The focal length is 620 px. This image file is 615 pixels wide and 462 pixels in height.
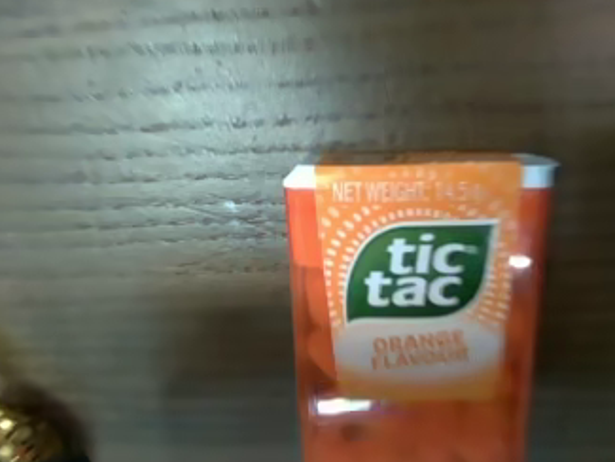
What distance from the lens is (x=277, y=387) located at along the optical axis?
0.360ft

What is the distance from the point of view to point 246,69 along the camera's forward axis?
0.097 metres

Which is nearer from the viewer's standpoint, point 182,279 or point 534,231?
point 534,231

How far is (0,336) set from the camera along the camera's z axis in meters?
0.112

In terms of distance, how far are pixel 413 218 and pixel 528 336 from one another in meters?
0.025

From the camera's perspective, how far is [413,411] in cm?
9.1

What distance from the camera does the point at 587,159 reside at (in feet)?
0.309

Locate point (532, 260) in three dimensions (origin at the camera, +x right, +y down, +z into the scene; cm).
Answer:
(3.2, 0.4, 8.5)

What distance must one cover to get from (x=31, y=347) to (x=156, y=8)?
6.2 centimetres

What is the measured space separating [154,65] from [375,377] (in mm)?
59

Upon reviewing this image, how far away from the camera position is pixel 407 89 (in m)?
0.094

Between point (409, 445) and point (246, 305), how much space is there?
0.118 ft

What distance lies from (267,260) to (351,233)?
22 millimetres

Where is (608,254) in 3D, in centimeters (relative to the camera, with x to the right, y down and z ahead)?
(5.0, 0.4, 9.7)

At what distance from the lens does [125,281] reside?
0.353 feet

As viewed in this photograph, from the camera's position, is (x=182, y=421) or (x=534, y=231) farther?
(x=182, y=421)

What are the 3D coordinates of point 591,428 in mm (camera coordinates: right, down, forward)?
(52, 36, 105)

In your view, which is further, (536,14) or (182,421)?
(182,421)

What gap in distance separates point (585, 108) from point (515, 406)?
4.7cm

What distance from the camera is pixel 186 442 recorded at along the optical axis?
0.375 feet

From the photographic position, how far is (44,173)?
0.104 metres
